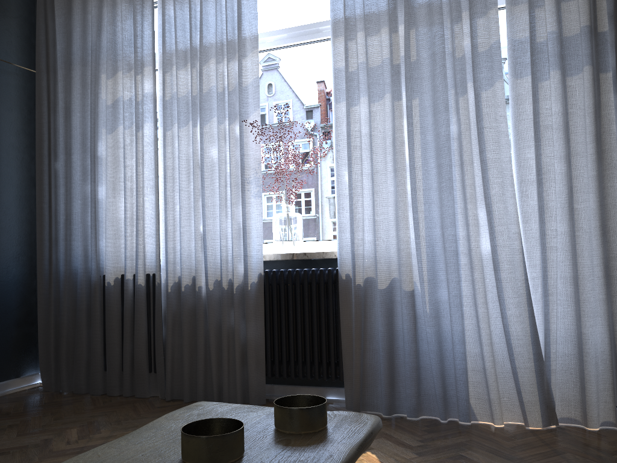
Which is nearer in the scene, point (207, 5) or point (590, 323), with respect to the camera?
point (590, 323)

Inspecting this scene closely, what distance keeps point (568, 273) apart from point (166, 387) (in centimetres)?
223

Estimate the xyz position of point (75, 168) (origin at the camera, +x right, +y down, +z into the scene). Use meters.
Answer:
(-1.52, -0.46, 3.47)

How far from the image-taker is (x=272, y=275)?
3.01 metres

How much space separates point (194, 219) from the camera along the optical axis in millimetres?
3074

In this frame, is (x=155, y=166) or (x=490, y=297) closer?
(x=490, y=297)

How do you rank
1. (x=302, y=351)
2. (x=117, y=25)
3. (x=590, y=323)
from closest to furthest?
1. (x=590, y=323)
2. (x=302, y=351)
3. (x=117, y=25)

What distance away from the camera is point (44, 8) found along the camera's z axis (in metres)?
3.55

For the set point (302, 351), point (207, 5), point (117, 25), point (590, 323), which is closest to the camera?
point (590, 323)

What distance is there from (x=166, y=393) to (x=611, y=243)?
96.1 inches

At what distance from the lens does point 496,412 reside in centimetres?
244

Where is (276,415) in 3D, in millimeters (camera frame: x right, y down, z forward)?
(-41, 227, 693)

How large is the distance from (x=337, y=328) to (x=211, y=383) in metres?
0.80

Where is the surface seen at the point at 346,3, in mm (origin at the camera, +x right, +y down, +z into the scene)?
(201, -1241, 2803)

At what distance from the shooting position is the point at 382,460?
207cm

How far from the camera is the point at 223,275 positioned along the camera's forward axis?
118 inches

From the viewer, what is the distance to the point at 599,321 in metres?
2.40

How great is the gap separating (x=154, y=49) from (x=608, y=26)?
7.96 ft

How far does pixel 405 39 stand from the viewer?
8.84ft

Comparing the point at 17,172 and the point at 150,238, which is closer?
the point at 150,238

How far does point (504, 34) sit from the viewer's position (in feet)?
9.67

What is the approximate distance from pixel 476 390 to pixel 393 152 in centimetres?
123

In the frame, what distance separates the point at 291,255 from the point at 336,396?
32.5 inches
